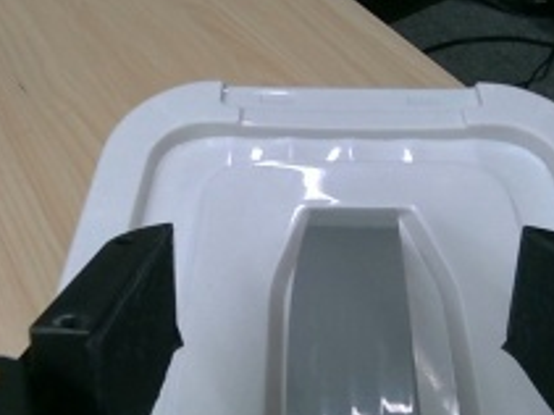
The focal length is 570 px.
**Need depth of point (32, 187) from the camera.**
352 millimeters

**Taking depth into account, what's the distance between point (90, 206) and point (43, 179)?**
202 millimeters

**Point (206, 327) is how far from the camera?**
160 millimeters

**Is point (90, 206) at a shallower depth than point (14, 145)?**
yes

